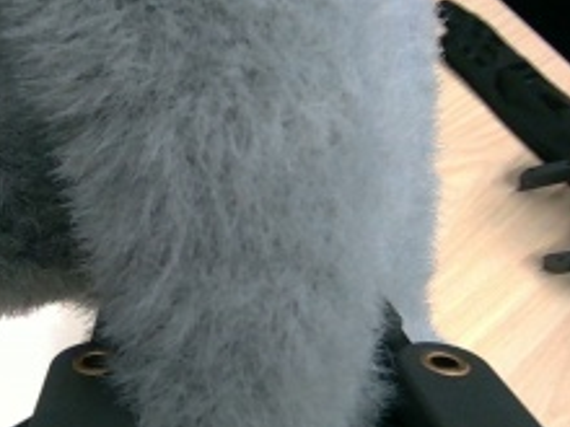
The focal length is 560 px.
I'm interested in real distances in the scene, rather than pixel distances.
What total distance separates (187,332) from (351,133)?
3.1cm

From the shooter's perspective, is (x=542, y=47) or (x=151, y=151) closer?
(x=151, y=151)

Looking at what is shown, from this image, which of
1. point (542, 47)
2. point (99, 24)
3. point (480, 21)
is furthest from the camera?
point (542, 47)

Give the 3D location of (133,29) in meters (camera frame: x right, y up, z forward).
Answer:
(-0.017, 0.021, 0.062)

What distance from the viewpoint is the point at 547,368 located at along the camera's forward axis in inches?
17.60

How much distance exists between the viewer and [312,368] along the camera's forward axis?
2.71 inches

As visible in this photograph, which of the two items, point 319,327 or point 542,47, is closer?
point 319,327

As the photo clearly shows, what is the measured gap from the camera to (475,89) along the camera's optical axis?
588 millimetres

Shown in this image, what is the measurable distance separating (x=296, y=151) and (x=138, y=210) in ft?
0.064

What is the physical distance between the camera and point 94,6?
0.202 feet

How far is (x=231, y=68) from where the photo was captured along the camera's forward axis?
64 mm

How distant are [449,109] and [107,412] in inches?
21.24

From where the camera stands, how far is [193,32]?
0.063 metres

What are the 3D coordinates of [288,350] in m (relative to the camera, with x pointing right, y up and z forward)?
(0.000, -0.016, 0.067)

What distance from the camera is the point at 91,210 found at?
66 mm

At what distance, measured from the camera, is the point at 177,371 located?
2.59 inches

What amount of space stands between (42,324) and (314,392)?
28.7cm

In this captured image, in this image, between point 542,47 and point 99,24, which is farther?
point 542,47

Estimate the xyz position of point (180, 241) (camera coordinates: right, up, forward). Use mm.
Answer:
(-12, -3, 64)

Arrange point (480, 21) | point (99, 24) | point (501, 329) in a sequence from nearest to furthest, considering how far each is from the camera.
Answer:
point (99, 24)
point (501, 329)
point (480, 21)

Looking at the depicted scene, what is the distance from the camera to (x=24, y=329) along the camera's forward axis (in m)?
0.306

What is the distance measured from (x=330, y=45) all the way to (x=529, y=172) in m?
0.496
